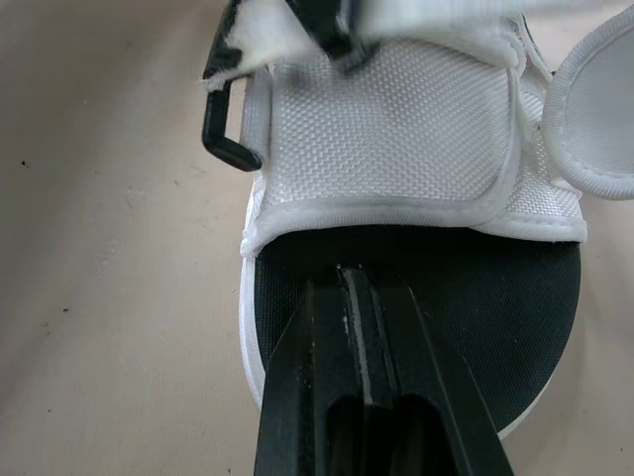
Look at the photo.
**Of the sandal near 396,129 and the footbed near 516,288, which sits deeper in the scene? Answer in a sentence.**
Looking at the sandal near 396,129 and the footbed near 516,288, the one further back is the footbed.

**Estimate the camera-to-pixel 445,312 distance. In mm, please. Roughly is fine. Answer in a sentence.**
Along the camera's viewing axis, pixel 445,312 is 101 millimetres out.

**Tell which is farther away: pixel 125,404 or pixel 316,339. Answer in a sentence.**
Checking pixel 125,404 against pixel 316,339, the farther from the camera turns out to be pixel 125,404.

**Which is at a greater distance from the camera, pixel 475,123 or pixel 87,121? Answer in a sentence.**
Between pixel 87,121 and pixel 475,123, the one that lies farther from the camera is pixel 87,121.

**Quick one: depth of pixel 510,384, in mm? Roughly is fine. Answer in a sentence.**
Pixel 510,384 has a depth from the camera of 105 millimetres.

